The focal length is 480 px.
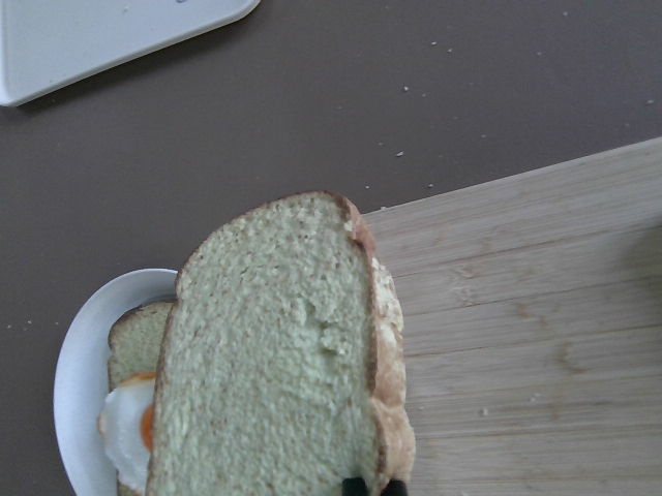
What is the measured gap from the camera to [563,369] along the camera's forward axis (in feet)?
0.782

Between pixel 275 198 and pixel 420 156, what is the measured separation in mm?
102

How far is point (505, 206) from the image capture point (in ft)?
0.827

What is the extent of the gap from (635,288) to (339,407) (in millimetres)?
171

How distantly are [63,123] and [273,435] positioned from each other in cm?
37.9

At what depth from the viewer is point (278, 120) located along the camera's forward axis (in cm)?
32.9

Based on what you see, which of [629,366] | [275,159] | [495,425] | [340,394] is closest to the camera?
[340,394]

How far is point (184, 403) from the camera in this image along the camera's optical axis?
170 mm

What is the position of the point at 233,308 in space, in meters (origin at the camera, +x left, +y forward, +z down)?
(0.036, 0.171, 0.022)

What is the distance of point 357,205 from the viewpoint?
303 mm

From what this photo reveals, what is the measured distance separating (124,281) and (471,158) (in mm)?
252

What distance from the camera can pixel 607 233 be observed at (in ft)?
0.769

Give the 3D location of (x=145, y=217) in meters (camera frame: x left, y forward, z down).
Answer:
(0.145, 0.371, -0.023)

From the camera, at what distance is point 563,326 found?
23.9 centimetres

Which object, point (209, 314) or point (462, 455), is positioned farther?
point (462, 455)

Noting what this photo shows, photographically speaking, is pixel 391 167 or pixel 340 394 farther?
pixel 391 167

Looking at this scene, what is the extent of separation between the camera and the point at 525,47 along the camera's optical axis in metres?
0.268

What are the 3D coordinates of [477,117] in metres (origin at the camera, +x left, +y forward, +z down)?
(-0.084, 0.277, -0.075)

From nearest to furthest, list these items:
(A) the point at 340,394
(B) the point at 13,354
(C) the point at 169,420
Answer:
(A) the point at 340,394
(C) the point at 169,420
(B) the point at 13,354

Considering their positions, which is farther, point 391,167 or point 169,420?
point 391,167

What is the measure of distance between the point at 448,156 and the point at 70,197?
1.035 feet

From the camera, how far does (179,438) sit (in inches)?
6.57

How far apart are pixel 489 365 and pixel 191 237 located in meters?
0.223
